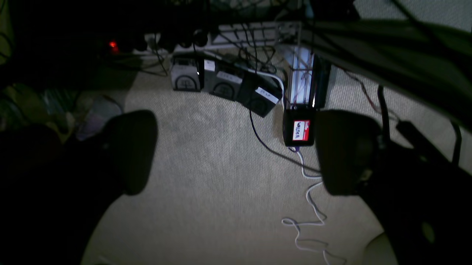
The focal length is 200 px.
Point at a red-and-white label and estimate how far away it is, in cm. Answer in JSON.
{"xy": [300, 124], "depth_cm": 63.3}
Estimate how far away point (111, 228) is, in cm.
115.3
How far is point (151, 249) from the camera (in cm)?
125.0
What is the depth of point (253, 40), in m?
0.53
